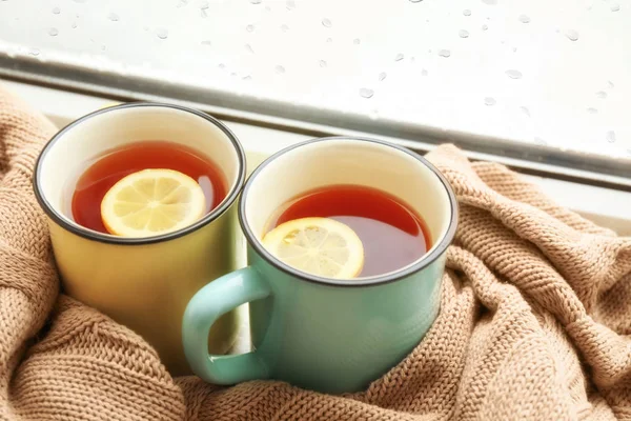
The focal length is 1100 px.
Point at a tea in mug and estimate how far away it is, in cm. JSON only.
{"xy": [347, 232], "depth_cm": 46.3}
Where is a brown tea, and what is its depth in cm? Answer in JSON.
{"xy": [367, 221], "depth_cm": 48.0}
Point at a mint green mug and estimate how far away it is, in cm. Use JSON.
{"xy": [321, 305], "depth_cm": 42.5}
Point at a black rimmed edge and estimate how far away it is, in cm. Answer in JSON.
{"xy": [354, 281], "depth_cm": 41.6}
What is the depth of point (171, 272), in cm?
44.6
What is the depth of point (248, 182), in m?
0.455
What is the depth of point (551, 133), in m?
0.611
